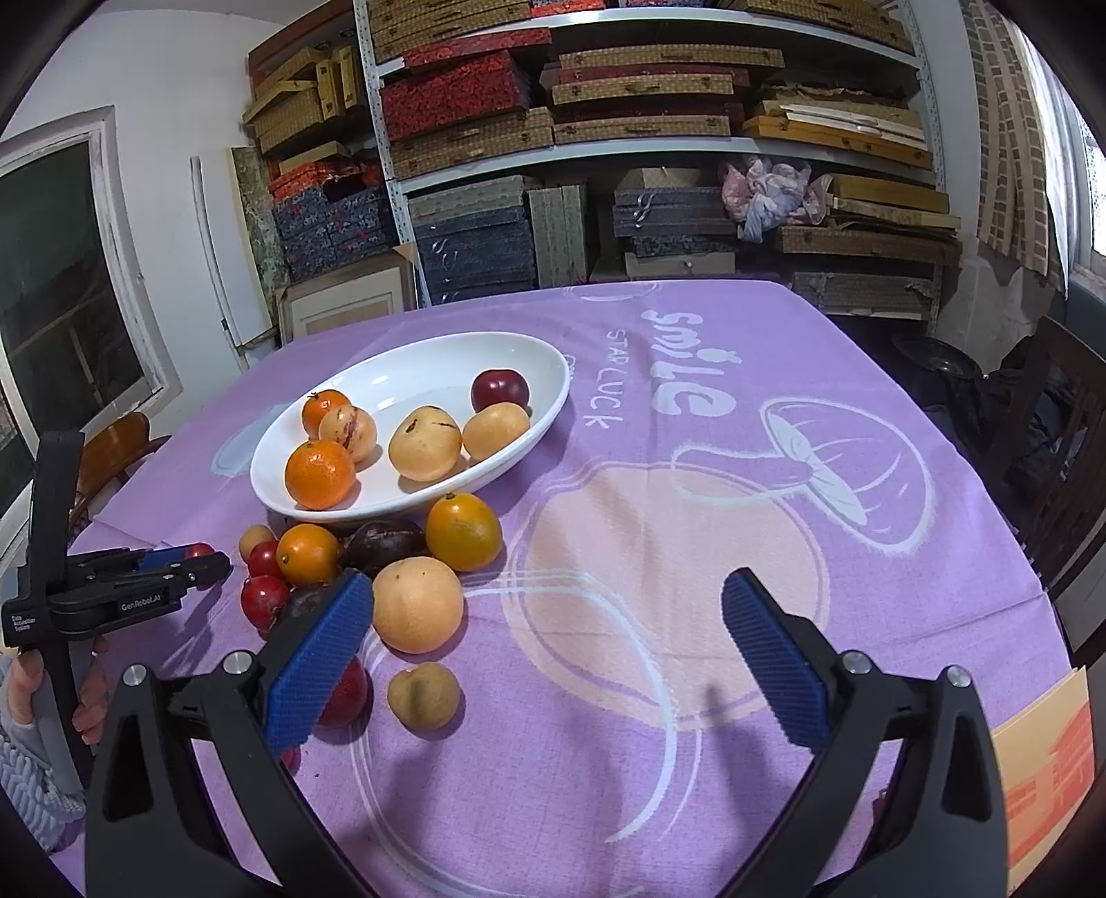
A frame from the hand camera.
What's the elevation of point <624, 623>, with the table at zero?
0.0 in
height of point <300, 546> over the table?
1.4 in
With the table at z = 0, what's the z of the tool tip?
2.3 in
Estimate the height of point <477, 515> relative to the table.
1.2 in
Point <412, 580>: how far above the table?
1.2 in
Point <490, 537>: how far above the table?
0.9 in
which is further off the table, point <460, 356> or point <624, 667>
point <460, 356>
